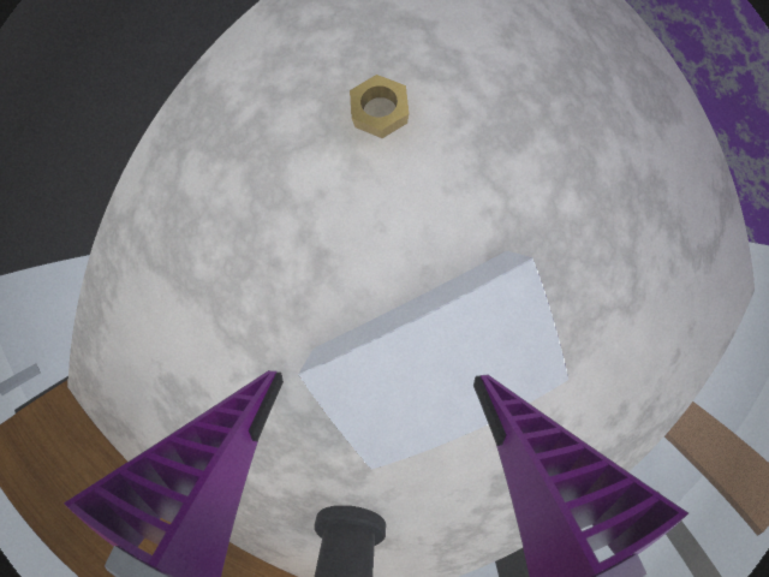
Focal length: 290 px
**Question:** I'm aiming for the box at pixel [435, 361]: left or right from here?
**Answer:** That's right.

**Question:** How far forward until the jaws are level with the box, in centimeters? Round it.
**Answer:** Close to 8 cm.

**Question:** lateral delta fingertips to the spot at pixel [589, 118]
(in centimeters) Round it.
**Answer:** Probably 18 cm right.

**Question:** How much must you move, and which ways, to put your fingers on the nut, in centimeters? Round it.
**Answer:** Move the gripper 0 cm left, 13 cm up and 14 cm forward.

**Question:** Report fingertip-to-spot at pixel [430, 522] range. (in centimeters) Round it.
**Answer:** Distance is 33 cm.

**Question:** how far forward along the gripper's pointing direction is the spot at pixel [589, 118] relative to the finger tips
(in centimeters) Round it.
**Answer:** 14 cm forward.

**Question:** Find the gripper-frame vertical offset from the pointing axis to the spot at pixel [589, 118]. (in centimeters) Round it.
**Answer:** That's 14 cm up, gripper frame.

